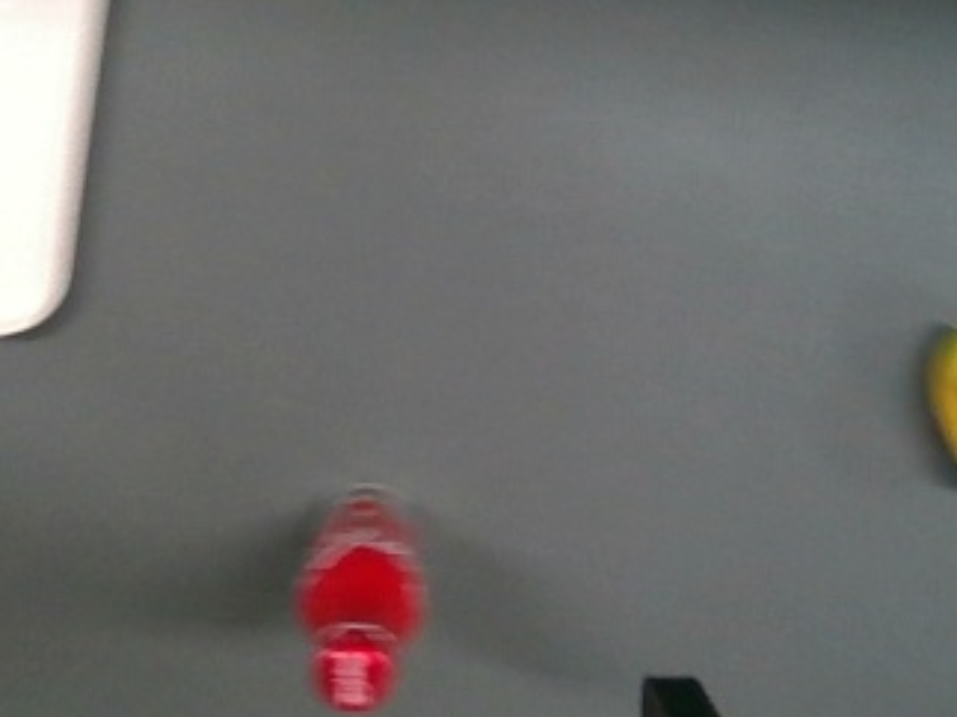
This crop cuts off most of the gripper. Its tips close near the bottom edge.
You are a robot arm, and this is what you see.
Q: What is the separation between the fingertips and the red bottle at (362, 599) (inches)? Use a full sentence.
A: The separation between the fingertips and the red bottle at (362, 599) measures 12.4in.
